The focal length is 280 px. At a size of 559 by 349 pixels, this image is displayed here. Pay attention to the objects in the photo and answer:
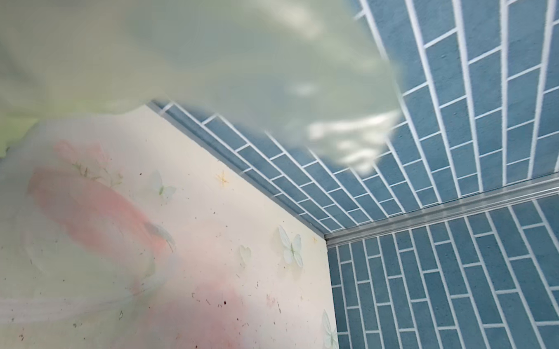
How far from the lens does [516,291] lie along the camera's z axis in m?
0.657

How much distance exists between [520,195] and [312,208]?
45.3 centimetres

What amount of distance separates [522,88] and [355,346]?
62.5 cm

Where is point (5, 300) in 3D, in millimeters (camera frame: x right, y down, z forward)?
(-232, 98, 190)

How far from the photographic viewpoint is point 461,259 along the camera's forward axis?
733 millimetres

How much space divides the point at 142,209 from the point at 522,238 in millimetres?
799

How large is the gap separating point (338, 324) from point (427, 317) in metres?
0.222

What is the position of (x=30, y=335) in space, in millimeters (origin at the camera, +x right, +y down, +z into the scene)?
(-216, 130, 196)

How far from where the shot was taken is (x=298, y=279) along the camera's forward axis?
63.4 cm

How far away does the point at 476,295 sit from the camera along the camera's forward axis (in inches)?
26.96

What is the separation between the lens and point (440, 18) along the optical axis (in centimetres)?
40.2

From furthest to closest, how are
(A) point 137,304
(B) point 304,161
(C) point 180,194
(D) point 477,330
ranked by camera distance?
(D) point 477,330 > (B) point 304,161 > (C) point 180,194 > (A) point 137,304

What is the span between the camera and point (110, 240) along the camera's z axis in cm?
28.7

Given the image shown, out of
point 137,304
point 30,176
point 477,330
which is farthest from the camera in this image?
point 477,330

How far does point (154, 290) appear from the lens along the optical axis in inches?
12.35

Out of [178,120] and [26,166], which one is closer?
[26,166]

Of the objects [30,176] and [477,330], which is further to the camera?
[477,330]

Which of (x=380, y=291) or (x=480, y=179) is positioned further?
(x=380, y=291)

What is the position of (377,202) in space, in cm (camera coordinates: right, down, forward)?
(24.6, 7.6, 77.1)

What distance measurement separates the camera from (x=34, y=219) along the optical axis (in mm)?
230

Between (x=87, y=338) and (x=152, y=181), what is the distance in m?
0.198

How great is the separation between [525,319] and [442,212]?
0.843 ft

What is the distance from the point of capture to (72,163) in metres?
0.282
